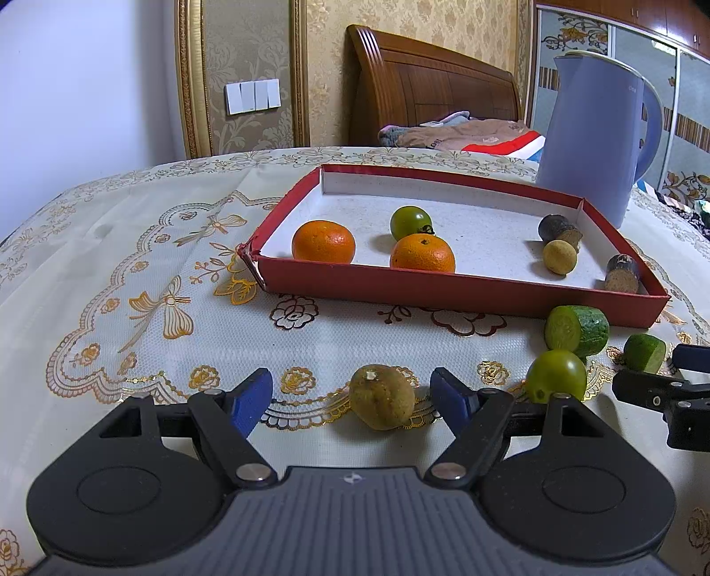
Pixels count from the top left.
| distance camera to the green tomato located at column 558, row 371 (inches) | 5.4 |
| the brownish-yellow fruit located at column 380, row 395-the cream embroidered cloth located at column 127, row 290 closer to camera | brownish-yellow fruit |
